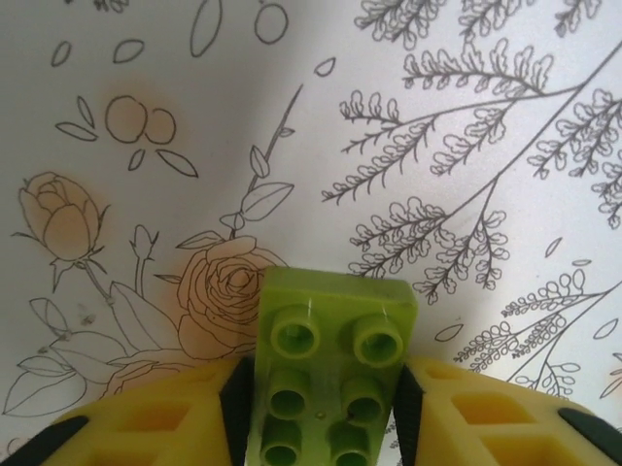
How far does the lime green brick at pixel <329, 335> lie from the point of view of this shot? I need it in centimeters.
7.8cm
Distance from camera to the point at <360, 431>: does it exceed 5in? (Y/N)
N
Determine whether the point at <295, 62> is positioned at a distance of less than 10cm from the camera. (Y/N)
Y
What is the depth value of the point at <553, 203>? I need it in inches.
3.0in
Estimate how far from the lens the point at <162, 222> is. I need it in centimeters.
7.8cm
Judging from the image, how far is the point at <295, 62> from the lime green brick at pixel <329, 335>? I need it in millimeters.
53mm
